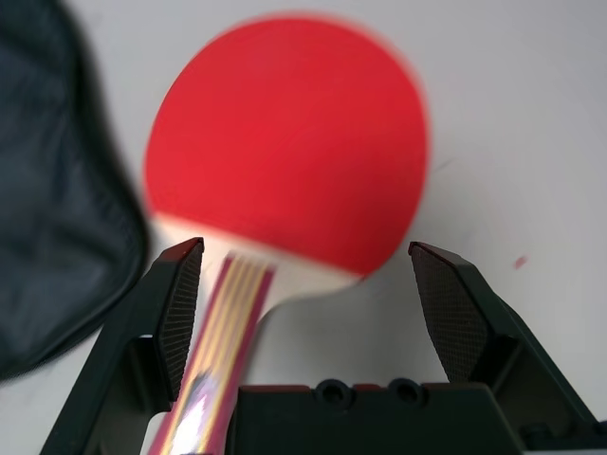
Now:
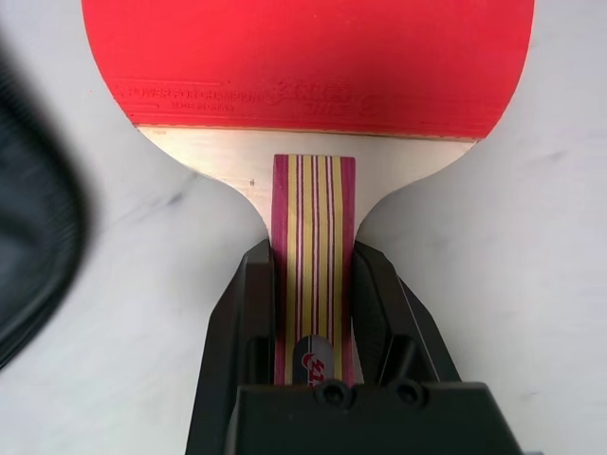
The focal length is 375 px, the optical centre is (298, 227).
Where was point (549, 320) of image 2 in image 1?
hidden
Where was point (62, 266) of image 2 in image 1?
[129, 282]
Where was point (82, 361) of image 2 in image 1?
hidden
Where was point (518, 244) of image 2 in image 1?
hidden
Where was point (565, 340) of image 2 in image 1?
hidden
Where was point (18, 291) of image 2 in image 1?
[100, 296]
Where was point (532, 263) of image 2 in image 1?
hidden
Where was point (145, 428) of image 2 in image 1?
hidden
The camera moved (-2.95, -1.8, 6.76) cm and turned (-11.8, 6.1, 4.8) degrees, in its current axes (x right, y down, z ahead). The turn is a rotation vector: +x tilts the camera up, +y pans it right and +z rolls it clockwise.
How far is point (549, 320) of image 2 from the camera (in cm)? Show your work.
Same point in image 1: hidden, so can't triangulate
Depth ≈ 15.5 cm
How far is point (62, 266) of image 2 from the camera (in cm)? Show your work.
Same point in image 1: (129, 282)
Lens distortion: small
Corrected for the turn = (129, 282) rotated by (11.8, -6.1, -4.8) degrees = (83, 221)
Disparity in y = 221 − 266 = -45 px
Pixels from centre = 221 − 227 = -6 px
Depth = (focal length × move down − pixels from centre × move ahead) / disparity = (375 × (-1.8) − (-6) × 6.76) / (-45) = (-675 − (-40.56)) / (-45) = -634.44 / (-45) = 14.1 cm
